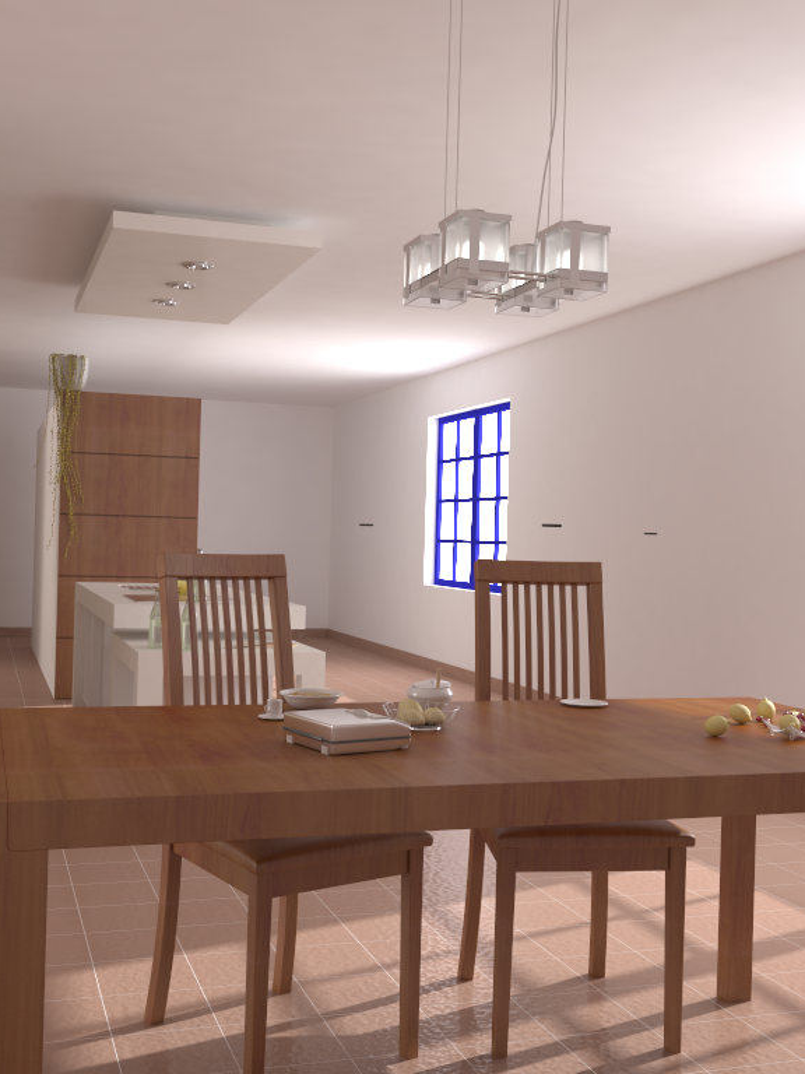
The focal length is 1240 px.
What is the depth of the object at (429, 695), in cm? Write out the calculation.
Edges: (406, 693), (452, 693)
Real size ≈ 9.6 cm
Size in pixels = 452 − 406 = 46 px
Depth = focal length × real size / size in pixels = 1240 × 9.6 / 46 = 258.8 cm
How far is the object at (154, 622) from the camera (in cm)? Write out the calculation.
Edges: (159, 588), (159, 648)
Real size ≈ 23.9 cm
Size in pixels = 648 − 588 = 60 px
Depth = focal length × real size / size in pixels = 1240 × 23.9 / 60 = 493.9 cm
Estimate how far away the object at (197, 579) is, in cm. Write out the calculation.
Edges: (196, 550), (204, 600)
Real size ≈ 22.6 cm
Size in pixels = √((204 − 196)² + (600 − 550)²) = 51 px
Depth = focal length × real size / size in pixels = 1240 × 22.6 / 51 = 549.5 cm
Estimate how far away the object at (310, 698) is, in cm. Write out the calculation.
Edges: (279, 695), (342, 695)
Real size ≈ 13.3 cm
Size in pixels = 342 − 279 = 63 px
Depth = focal length × real size / size in pixels = 1240 × 13.3 / 63 = 261.8 cm
